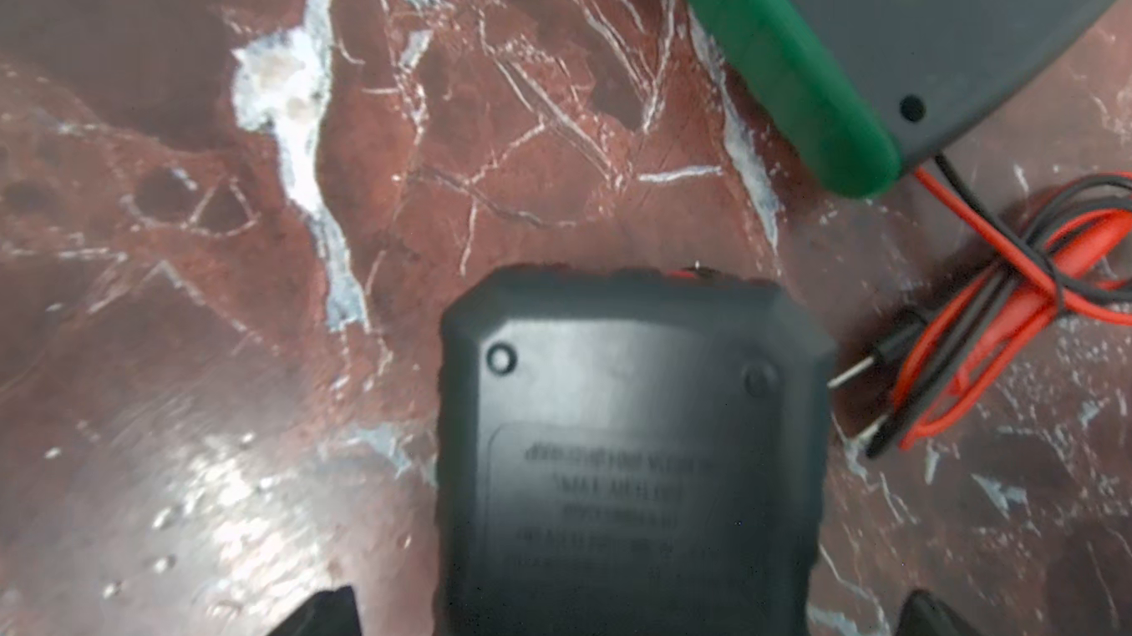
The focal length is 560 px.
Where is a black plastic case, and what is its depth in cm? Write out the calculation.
Position in the image: (636, 391)
Edges: (441, 535), (815, 548)
Size in the image = √((815 - 441)² + (548 - 535)²) = 374 px
Physical size ≈ 5.8 cm
Distance from the camera = focal length · physical size / size in the image = 560 · 5.8 / 374 = 8.7 cm
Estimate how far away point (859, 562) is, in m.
0.144
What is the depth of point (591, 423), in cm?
8.8
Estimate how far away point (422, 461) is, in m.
0.129
